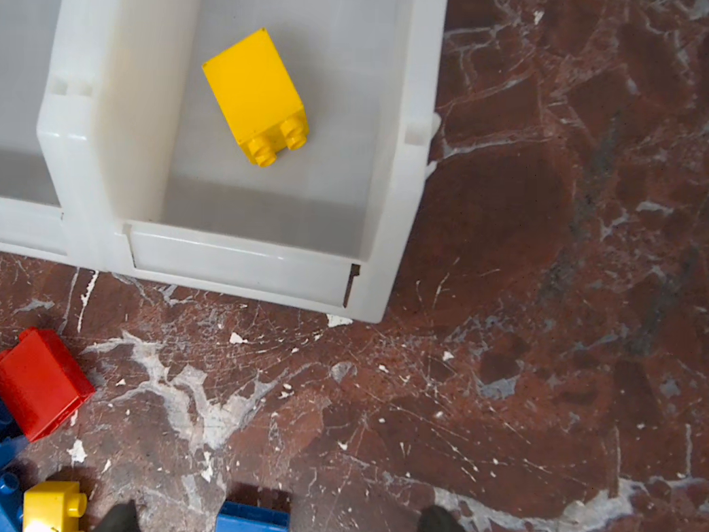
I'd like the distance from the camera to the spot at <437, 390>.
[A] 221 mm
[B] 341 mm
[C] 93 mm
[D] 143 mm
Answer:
[A]
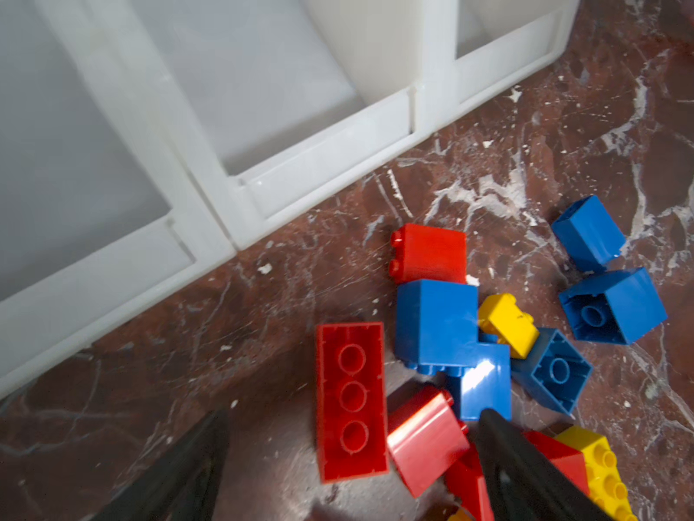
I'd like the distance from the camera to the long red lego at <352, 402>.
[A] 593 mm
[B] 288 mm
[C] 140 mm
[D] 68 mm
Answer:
[C]
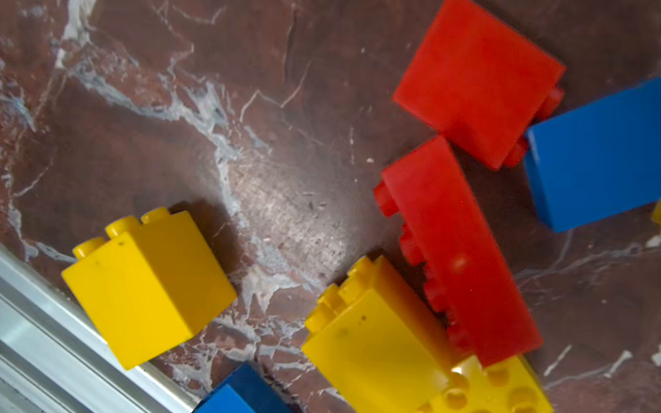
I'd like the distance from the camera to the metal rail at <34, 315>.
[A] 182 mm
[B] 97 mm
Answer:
[A]
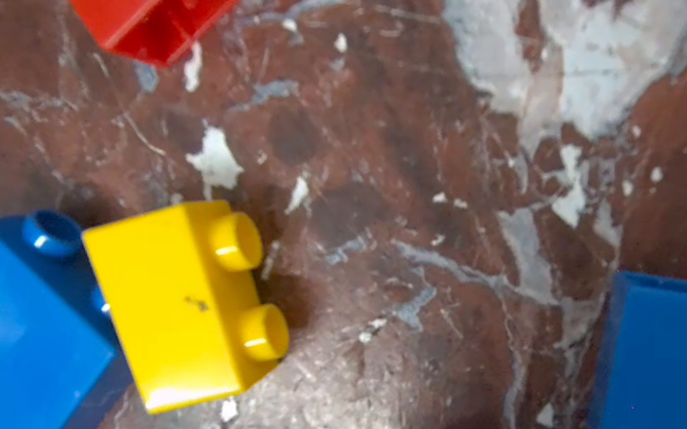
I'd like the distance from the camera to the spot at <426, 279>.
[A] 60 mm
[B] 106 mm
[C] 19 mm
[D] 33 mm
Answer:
[B]
